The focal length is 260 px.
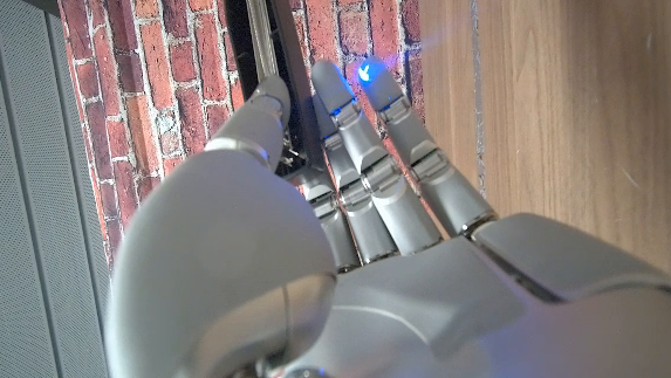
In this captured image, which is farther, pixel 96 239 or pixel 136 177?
pixel 96 239

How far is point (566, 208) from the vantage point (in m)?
0.191

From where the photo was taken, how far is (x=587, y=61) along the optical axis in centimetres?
16.7

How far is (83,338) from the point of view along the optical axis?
46.07 inches

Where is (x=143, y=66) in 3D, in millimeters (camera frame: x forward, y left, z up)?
(635, 464, 272)

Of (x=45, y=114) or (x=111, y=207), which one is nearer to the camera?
(x=111, y=207)

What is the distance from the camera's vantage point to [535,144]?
0.720 feet

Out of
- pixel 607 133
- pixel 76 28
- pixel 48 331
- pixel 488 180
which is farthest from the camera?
pixel 48 331

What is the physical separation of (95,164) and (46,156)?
2.478 feet

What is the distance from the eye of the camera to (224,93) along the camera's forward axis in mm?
617

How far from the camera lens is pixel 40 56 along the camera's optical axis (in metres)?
1.130

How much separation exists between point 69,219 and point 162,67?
3.363 ft

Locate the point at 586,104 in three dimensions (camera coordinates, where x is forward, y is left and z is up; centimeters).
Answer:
(17.0, -16.1, 5.0)

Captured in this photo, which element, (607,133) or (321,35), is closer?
(607,133)

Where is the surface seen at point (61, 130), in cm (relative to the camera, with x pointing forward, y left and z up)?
(117.2, 123.1, 24.0)

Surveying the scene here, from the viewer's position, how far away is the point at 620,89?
0.484 ft

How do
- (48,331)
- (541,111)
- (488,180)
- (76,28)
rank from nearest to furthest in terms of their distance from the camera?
(541,111) < (488,180) < (76,28) < (48,331)

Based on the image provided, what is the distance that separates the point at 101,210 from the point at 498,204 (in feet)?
2.903

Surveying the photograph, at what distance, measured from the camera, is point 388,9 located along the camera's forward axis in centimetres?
57.0

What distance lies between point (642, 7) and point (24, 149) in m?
1.672

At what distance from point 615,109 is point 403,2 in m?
0.525

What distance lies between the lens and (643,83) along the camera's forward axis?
136mm

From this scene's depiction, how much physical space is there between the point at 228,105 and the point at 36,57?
1.183 meters
